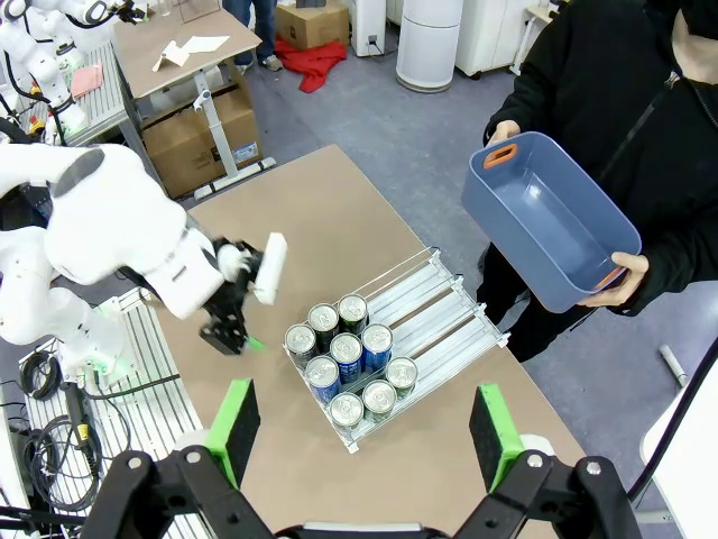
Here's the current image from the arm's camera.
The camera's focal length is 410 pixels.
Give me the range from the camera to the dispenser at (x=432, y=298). I'd estimate 82.4 centimetres.
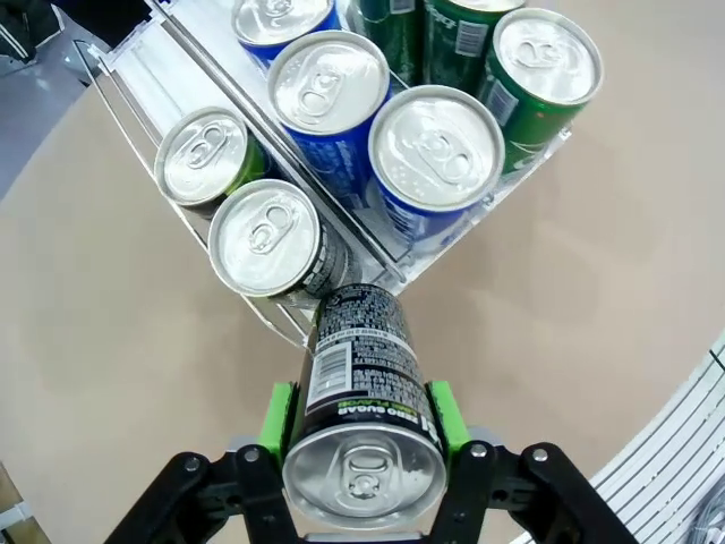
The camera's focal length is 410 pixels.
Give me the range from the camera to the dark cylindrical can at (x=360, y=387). I'd estimate 12.4 centimetres.
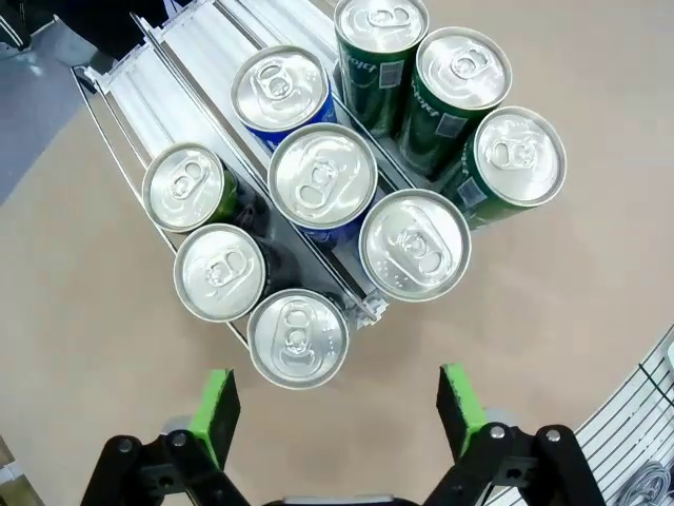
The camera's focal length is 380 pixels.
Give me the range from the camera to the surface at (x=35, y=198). I'd estimate 33.9 centimetres.
